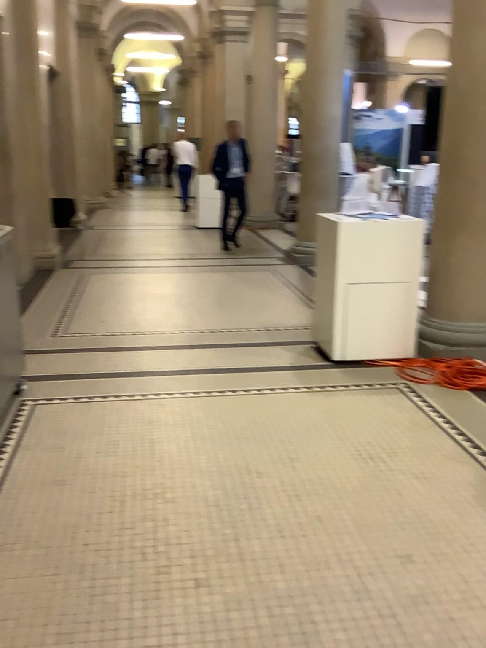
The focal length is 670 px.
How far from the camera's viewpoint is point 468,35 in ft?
14.3

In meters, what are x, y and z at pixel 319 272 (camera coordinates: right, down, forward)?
(0.56, -0.37, 4.89)

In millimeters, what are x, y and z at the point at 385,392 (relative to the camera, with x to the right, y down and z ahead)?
(881, 425, 4146)

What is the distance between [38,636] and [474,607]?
1.40 m

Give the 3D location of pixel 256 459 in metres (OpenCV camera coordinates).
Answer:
(0.07, 0.65, 3.25)

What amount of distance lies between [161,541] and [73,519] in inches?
15.8

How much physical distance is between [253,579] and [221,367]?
7.66ft

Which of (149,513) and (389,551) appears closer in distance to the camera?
(389,551)

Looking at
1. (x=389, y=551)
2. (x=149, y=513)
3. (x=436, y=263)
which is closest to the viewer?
(x=389, y=551)

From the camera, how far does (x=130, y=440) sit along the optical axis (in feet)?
11.3

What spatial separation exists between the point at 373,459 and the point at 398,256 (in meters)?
1.81

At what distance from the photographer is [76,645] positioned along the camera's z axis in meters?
2.01

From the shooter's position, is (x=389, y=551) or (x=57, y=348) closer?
(x=389, y=551)

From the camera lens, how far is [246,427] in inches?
142

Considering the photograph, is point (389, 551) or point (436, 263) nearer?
point (389, 551)

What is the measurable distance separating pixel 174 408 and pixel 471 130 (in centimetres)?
266

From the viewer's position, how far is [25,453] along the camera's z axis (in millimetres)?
3272

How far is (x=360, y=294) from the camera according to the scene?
15.2ft

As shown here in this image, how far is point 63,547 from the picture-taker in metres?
2.50

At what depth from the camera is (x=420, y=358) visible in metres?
4.78

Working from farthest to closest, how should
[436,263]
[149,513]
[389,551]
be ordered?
[436,263] → [149,513] → [389,551]

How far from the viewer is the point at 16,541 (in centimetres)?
254

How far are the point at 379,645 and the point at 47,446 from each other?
76.4 inches
